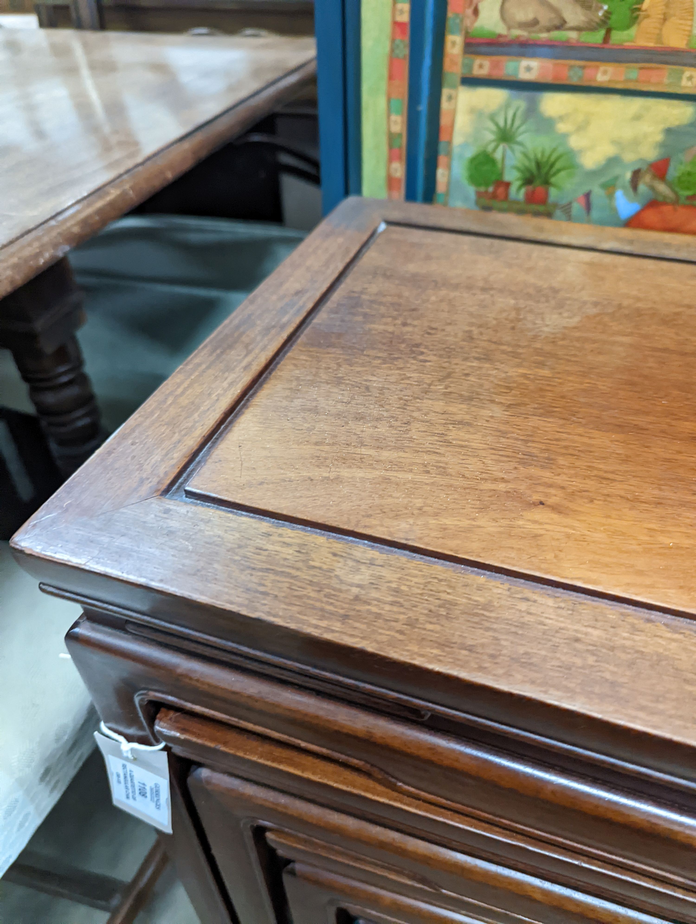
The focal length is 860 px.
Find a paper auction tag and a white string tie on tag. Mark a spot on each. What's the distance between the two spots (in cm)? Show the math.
Paper auction tag: pixel (139, 782), depth: about 42.7 cm
White string tie on tag: pixel (127, 743), depth: about 41.8 cm
Difference across the image: about 2.3 cm
Depth difference = 42.7 - 41.8 = 0.9 cm
Total distance = sqrt(difference across the image^2 + depth difference^2) = sqrt(2.3^2 + 0.9^2) = 2.5 cm
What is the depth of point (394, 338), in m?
0.44
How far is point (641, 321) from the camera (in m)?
0.45
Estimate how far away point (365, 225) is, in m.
0.54
